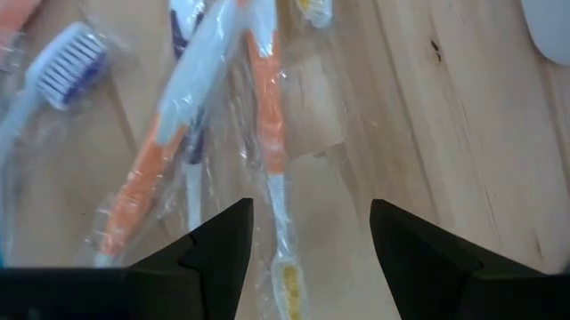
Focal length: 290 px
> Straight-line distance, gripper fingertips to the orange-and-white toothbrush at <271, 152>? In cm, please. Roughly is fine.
Distance is 3 cm.
